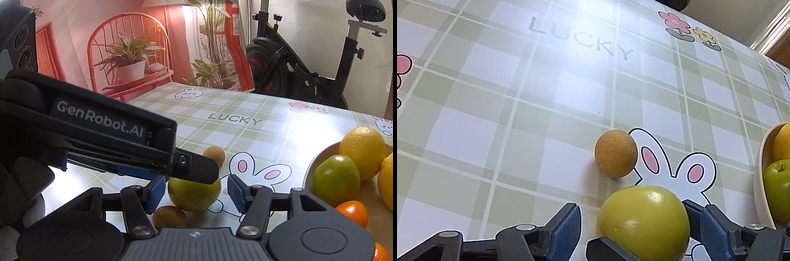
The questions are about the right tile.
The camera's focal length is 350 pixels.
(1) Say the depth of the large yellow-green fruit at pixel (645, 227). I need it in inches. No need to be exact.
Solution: 6 inches
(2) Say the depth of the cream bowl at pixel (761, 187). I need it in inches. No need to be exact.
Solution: 9 inches
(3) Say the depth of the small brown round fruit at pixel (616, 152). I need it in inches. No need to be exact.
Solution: 8 inches
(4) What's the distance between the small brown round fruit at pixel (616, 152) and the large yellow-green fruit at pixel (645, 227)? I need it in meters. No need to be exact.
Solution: 0.06 meters
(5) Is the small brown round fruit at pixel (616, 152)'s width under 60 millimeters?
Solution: yes
